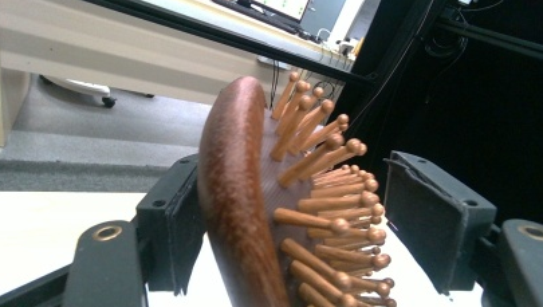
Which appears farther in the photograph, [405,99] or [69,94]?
[69,94]

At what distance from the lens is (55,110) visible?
140.6 cm

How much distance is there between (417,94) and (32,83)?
193.5 centimetres

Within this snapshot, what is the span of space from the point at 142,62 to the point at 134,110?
61.4cm

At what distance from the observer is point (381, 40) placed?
1.21 m

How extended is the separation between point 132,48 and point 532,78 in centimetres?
141.4

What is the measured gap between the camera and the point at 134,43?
109.9 cm

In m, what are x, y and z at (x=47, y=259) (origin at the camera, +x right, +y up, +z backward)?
(-0.174, -0.082, -0.223)

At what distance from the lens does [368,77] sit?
50.02 inches

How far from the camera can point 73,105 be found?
4.904 ft

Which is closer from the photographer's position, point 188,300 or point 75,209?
point 188,300

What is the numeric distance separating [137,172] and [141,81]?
38.9 cm

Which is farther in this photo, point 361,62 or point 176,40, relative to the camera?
point 361,62

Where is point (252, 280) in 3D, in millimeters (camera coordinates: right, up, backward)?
(-3, -23, -51)

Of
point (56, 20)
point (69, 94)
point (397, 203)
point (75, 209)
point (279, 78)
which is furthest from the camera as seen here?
point (69, 94)

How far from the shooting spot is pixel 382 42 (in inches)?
47.67

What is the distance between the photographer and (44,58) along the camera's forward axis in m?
1.02

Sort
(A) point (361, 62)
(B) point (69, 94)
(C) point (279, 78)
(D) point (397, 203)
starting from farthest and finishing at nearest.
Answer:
1. (B) point (69, 94)
2. (C) point (279, 78)
3. (A) point (361, 62)
4. (D) point (397, 203)

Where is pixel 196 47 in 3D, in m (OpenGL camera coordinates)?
(-0.308, 0.434, -1.192)

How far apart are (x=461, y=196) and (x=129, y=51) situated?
1260 mm

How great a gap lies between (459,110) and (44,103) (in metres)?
1.89

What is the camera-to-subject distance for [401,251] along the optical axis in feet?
1.36

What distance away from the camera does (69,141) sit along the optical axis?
4.149 feet
